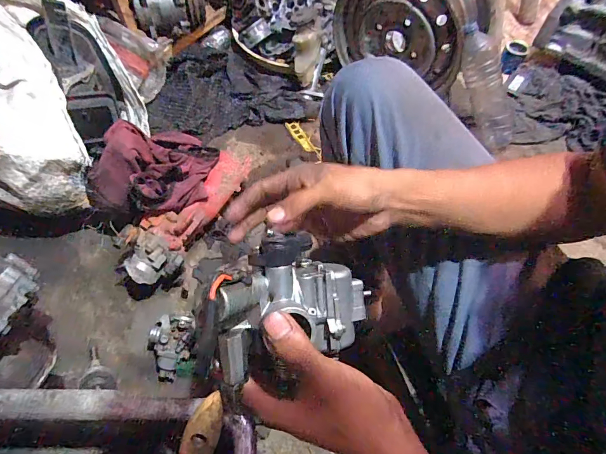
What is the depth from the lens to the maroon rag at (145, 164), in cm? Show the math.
Edge pixels: (94, 163), (207, 197)
Physical span parallel to the image plane ~ 23.6 cm
Span in the image = sqrt((207 - 94)**2 + (197 - 163)**2) = 118 px
Focal length ~ 370 px
Depth = focal length * physical span / span in the image = 370 * 23.6 / 118 = 74.0 cm
